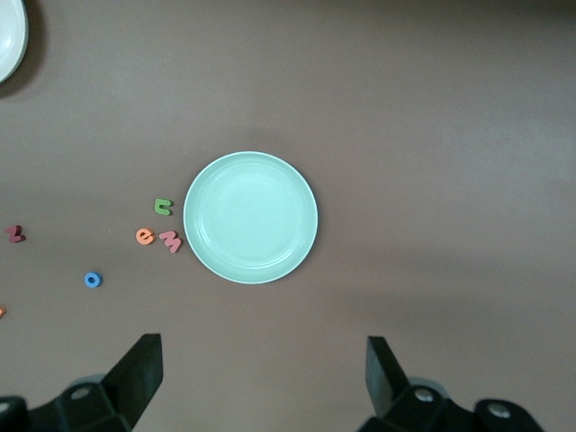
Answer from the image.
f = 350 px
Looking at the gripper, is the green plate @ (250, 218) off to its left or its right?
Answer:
Left.
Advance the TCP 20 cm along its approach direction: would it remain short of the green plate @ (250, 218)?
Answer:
Yes.
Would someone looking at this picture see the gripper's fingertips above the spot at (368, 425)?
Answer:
Yes.
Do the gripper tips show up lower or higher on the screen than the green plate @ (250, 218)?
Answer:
Lower.
